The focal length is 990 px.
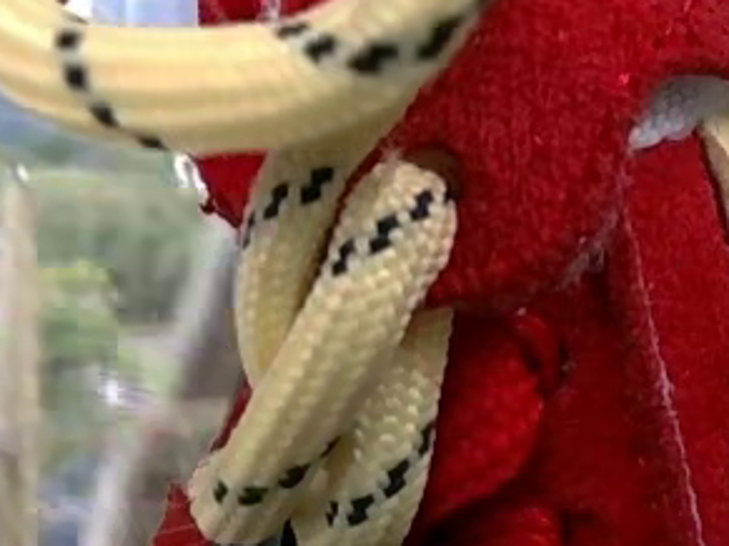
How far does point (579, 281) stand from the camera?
61 millimetres

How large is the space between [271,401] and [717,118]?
0.036m

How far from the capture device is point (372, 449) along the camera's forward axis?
0.060m

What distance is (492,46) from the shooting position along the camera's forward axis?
0.183 feet

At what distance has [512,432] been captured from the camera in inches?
2.39

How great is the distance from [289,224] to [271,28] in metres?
0.011

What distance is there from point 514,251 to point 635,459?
0.016m

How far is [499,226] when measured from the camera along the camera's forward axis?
57 mm

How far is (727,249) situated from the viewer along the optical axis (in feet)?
0.219

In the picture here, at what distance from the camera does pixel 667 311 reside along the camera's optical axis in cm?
6.3

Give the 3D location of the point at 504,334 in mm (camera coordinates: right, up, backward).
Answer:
(9, -4, -61)

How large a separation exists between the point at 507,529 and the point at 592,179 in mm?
23

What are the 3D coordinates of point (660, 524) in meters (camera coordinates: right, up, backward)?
(0.019, -0.016, -0.061)

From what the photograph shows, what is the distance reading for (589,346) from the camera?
6.2 centimetres

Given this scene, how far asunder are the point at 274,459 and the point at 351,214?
0.053ft

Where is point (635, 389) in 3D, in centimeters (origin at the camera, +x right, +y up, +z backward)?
(1.7, -0.7, -6.1)

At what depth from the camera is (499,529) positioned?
0.062 meters
